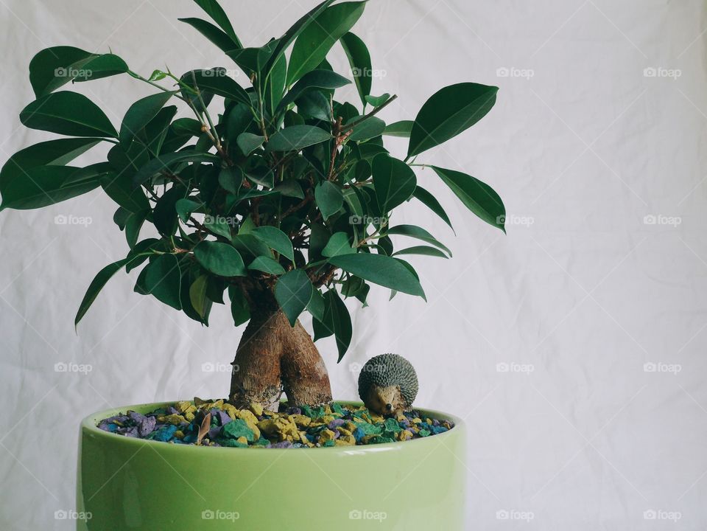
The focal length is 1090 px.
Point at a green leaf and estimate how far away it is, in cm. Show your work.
Location: (70, 68)
Endpoints: (29, 73), (124, 61)
Size in the image = √((124 - 29)² + (73 - 61)²) = 96 px
True size ≈ 4.1 cm
Distance = focal length × true size / size in the image = 1090 × 4.1 / 96 = 46.6 cm
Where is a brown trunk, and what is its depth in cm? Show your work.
Location: (277, 363)
Endpoints: (251, 304), (307, 405)
Size in the image = √((307 - 251)² + (405 - 304)²) = 115 px
True size ≈ 5.6 cm
Distance = focal length × true size / size in the image = 1090 × 5.6 / 115 = 53.1 cm
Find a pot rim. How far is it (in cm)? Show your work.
Location: (384, 447)
Endpoints: (83, 429), (463, 429)
Size in the image = 463 - 83 = 380 px
True size ≈ 16.1 cm
Distance = focal length × true size / size in the image = 1090 × 16.1 / 380 = 46.2 cm
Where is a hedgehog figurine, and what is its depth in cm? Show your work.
Location: (388, 384)
Endpoints: (385, 354), (390, 416)
Size in the image = √((390 - 385)² + (416 - 354)²) = 62 px
True size ≈ 3.0 cm
Distance = focal length × true size / size in the image = 1090 × 3.0 / 62 = 52.7 cm
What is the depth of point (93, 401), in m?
0.713
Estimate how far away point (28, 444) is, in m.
0.706
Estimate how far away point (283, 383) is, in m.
0.533
